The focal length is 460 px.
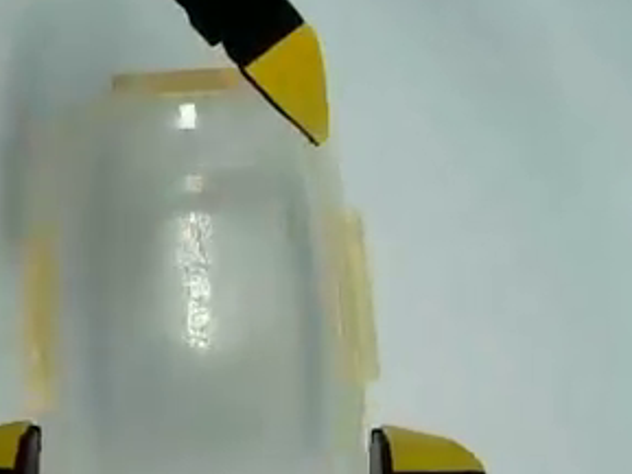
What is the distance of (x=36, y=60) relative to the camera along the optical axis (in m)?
0.233

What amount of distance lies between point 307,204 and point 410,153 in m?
0.073

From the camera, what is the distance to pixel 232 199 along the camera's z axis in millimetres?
234

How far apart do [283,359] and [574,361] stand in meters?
0.189

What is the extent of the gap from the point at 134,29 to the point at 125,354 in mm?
198

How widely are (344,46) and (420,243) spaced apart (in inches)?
5.26

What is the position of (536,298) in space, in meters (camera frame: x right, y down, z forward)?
(0.138, 0.038, 0.260)

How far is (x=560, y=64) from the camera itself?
0.332m

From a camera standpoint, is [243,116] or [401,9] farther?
[401,9]

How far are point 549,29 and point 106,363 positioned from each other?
0.422 meters

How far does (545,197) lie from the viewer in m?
0.283

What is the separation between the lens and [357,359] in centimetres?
22.6

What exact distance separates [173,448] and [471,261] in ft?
0.609

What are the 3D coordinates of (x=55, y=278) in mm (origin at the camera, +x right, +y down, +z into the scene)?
(-127, 22, 202)

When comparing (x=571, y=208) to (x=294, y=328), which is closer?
(x=294, y=328)

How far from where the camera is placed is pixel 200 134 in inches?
9.49

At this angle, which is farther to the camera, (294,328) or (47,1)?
(47,1)

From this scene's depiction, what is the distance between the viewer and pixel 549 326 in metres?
0.257

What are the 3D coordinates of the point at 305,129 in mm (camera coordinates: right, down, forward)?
(-3, -31, 131)

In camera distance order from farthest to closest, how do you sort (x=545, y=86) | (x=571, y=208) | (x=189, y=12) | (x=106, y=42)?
(x=545, y=86) → (x=571, y=208) → (x=106, y=42) → (x=189, y=12)

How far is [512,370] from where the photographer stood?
0.244m

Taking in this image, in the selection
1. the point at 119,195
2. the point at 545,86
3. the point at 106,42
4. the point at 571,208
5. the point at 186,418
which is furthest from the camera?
the point at 545,86

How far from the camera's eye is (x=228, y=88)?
0.832 feet
